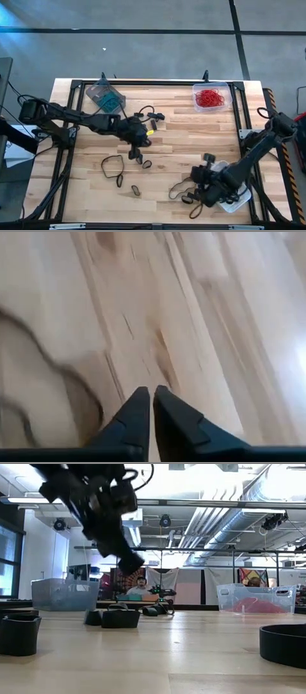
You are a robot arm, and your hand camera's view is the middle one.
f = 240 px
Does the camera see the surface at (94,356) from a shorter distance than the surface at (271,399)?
yes
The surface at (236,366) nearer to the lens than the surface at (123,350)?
no
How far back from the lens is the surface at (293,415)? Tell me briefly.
From the lens, the surface at (293,415) is about 23.2 centimetres away.
